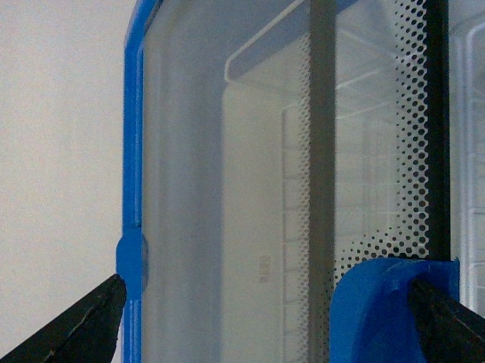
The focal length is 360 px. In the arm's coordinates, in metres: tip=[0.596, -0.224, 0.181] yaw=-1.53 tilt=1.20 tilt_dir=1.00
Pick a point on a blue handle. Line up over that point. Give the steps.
Blue handle: at (380, 343)
Where the gripper would land: (329, 286)
Gap right in the picture: about 0.018 m
Gap up in the picture: about -0.013 m
Picture right, in the arm's axes = (cos(yaw), sin(yaw)) = (cos(-1.53), sin(-1.53)) = (0.041, -0.999)
Picture up, in the arm's axes = (-sin(yaw), cos(yaw)) = (0.999, 0.041)
Move = gap right * picture right + gap up * picture up = 0.018 * (0.041, -0.999) + (-0.013) * (0.999, 0.041) = (-0.012, -0.019) m
Goal = tip + move = (0.596, -0.224) + (-0.012, -0.019) = (0.584, -0.243) m
Distance to move = sqrt((-0.012)^2 + (-0.019)^2) = 0.022 m
Lined up before the move (within 0.02 m)? 0.022 >= 0.02, so no
